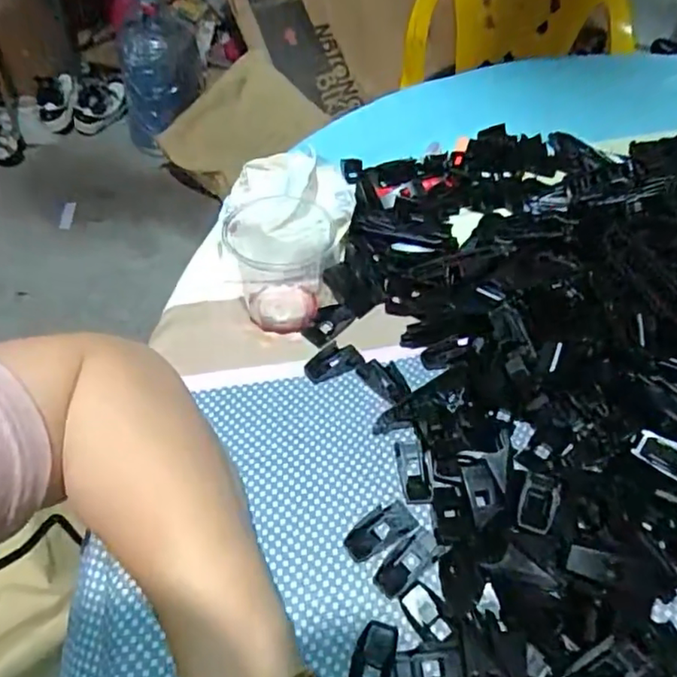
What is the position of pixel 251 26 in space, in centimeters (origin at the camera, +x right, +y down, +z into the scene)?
(-35.8, -127.7, 243.4)

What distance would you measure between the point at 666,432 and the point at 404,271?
0.698 feet

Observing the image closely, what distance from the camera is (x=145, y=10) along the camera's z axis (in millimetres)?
2085

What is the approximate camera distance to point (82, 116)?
2.47 meters

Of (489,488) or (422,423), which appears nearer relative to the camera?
(489,488)

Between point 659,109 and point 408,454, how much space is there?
704 millimetres

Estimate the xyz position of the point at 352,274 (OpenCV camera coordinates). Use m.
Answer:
(0.011, -0.049, 0.448)

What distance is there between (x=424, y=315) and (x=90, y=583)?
0.28 meters

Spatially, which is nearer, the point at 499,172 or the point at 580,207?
the point at 580,207

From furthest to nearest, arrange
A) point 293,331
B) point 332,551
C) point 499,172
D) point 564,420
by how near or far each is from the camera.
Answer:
point 499,172 > point 293,331 > point 564,420 > point 332,551

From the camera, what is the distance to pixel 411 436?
35.7 centimetres

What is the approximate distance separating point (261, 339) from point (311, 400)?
6.4 centimetres

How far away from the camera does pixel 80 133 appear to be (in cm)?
251.2

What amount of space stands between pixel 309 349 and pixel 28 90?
2624 mm

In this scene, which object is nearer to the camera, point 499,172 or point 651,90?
point 499,172

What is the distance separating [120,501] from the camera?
0.27 m

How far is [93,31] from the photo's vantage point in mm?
2466

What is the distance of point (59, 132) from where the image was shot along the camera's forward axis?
2.46 metres

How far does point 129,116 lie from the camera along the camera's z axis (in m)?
2.45

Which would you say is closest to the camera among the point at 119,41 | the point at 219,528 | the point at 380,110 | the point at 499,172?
the point at 219,528

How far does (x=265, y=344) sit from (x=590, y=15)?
177.1 cm

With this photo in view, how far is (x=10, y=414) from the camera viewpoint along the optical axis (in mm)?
264

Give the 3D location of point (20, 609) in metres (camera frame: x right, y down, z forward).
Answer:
(-0.433, 0.370, 0.770)
